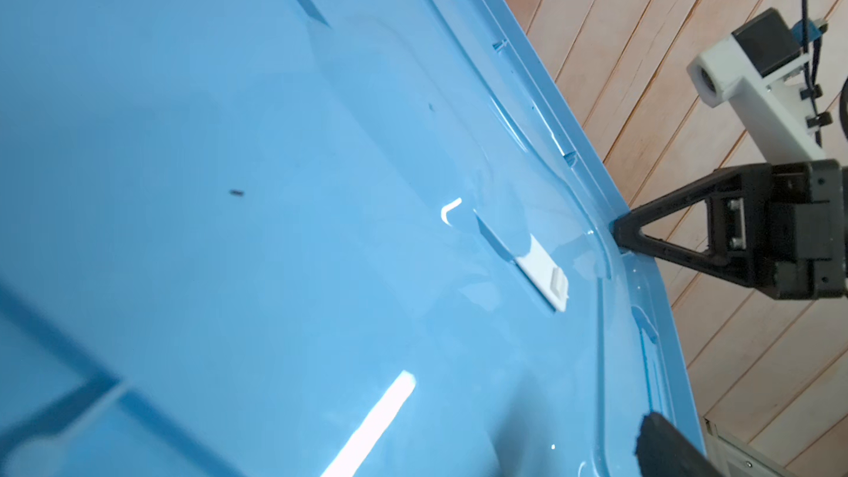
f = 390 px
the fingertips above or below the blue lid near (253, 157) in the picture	below
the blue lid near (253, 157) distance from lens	7.3 centimetres
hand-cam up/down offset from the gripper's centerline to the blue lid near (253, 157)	up: 6.3 centimetres
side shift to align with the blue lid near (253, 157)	left: 4.1 centimetres
